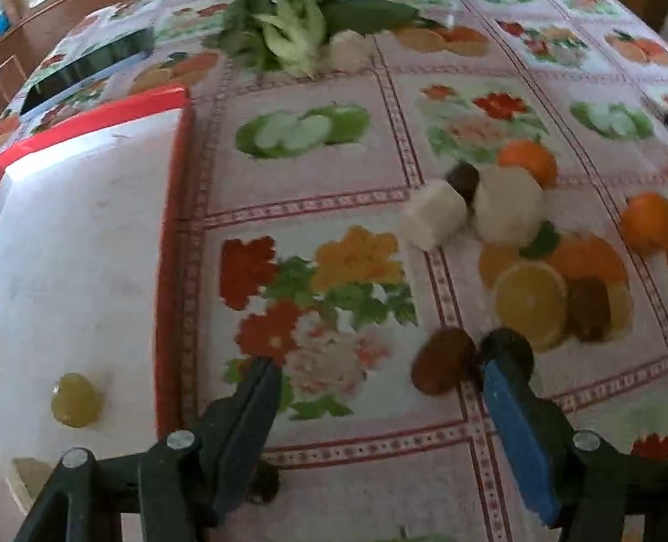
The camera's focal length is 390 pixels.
pixel [422, 242] distance to camera: 178 millimetres
pixel [112, 265] camera distance: 195 millimetres
depth of pixel [221, 14]: 351 millimetres
closer: pixel [94, 480] or pixel [639, 96]: Pixel [94, 480]
nearer the camera, pixel [550, 123] or pixel [373, 436]: Pixel [373, 436]
